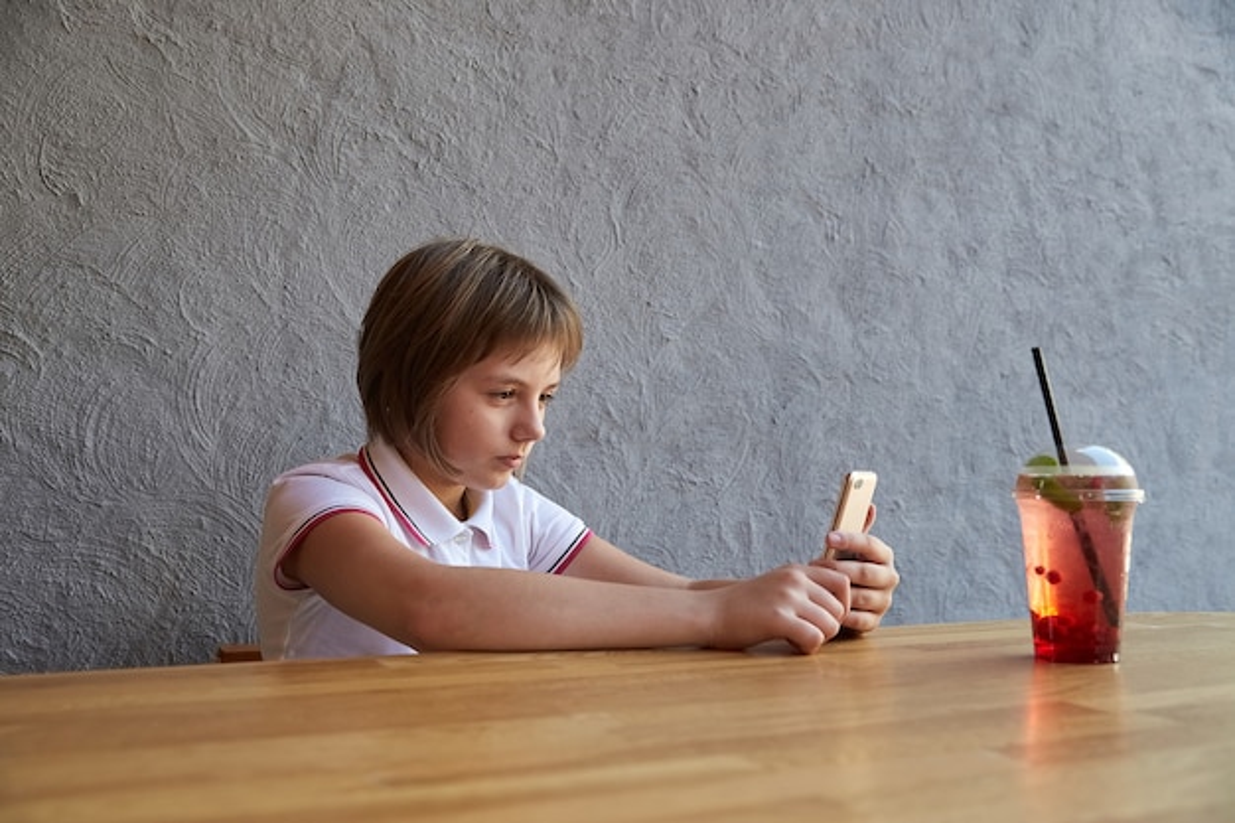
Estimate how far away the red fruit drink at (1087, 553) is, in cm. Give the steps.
Opposite edges: (1082, 447), (1082, 662)
True size: about 17.4 cm
Size in the image = 662 - 447 = 215 px
Focal length: about 1380 px
Distance from the camera = focal length * true size / size in the image = 1380 * 17.4 / 215 = 111.7 cm
